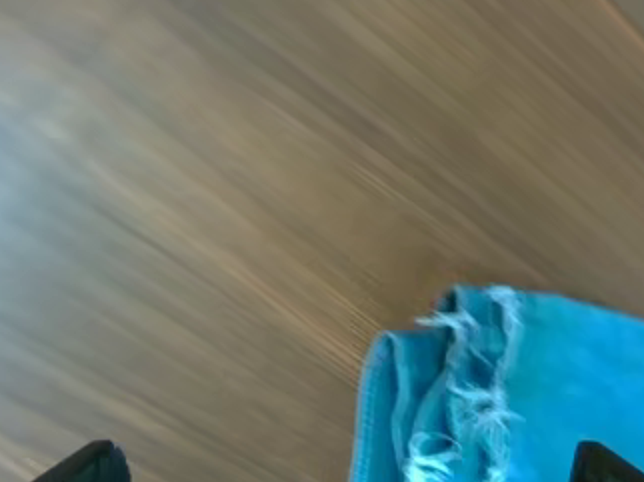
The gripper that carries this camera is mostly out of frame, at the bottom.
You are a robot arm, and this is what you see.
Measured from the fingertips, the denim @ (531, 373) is 31.4 centimeters away.
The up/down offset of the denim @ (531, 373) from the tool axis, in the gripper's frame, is 16.7 centimeters down.
